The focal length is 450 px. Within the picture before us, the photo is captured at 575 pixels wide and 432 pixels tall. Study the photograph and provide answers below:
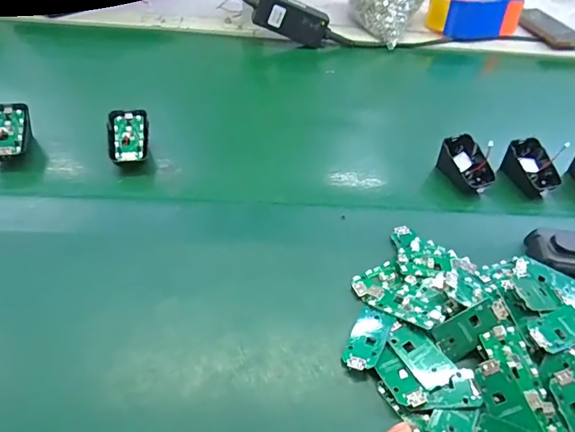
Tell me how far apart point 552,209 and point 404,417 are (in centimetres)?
34.6

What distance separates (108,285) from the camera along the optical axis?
1.330ft

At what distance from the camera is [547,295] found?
404 mm

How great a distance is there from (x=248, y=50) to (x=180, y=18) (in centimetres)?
13.3

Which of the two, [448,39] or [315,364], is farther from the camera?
[448,39]

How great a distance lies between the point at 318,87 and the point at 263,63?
10.2cm

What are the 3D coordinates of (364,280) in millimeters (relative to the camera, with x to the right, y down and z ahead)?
(72, 60, 419)

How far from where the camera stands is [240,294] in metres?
0.405

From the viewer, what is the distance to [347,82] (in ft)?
2.614

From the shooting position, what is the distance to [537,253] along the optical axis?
1.490 feet

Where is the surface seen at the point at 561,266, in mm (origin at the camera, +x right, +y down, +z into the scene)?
(266, 49, 437)

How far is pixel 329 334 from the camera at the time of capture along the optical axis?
382 millimetres

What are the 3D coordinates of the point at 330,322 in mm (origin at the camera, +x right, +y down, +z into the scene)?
(37, 93, 389)

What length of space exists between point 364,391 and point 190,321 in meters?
0.156

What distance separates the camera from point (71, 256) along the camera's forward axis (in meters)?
0.418

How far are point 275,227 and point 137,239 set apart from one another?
13.7cm

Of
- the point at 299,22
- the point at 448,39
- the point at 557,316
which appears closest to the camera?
the point at 557,316

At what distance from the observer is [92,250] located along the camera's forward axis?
0.427 metres

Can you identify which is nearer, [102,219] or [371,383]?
[371,383]

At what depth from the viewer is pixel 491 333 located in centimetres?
37.4

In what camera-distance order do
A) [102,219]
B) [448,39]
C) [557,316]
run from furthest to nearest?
[448,39]
[102,219]
[557,316]

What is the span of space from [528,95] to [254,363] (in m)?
0.785

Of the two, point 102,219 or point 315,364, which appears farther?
point 102,219
